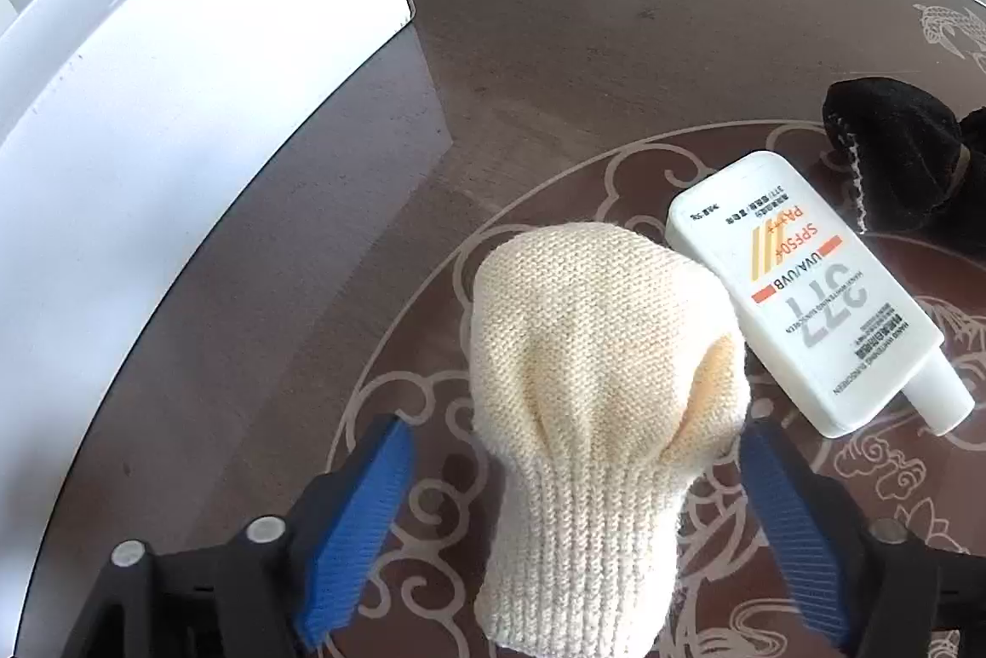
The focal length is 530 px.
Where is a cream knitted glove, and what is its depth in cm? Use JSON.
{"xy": [606, 407], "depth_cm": 9.9}
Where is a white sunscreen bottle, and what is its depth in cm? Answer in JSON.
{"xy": [806, 297], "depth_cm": 13.5}
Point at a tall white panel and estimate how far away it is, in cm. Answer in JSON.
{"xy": [163, 109], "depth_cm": 13.6}
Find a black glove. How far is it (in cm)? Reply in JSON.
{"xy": [947, 181], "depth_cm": 13.8}
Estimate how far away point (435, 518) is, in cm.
13.0
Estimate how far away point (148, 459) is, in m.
0.137
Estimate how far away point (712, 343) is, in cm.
10.7
